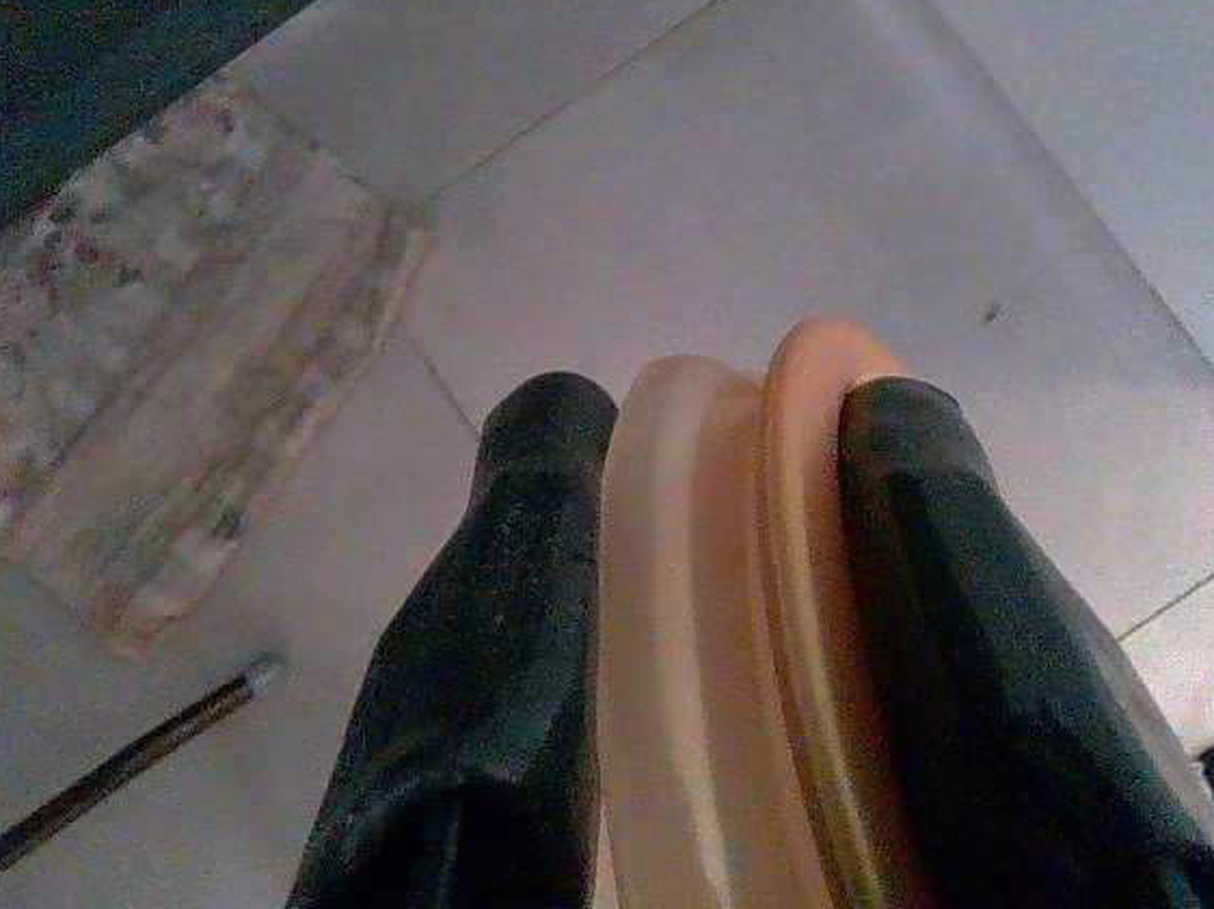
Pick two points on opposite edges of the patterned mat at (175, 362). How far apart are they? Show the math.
Real size ~ 31.1 cm
Edges: (1, 239), (299, 450)
Size in pixels = sqrt((299 - 1)**2 + (450 - 239)**2) = 365 px
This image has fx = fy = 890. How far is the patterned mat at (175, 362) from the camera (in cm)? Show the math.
Distance = focal length * real size / size in pixels = 890 * 31.1 / 365 = 75.8 cm
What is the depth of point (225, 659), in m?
0.698
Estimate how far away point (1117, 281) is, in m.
0.664
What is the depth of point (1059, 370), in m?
0.662
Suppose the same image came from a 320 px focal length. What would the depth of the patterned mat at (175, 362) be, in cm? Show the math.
Distance = focal length * real size / size in pixels = 320 * 31.1 / 365 = 27.3 cm
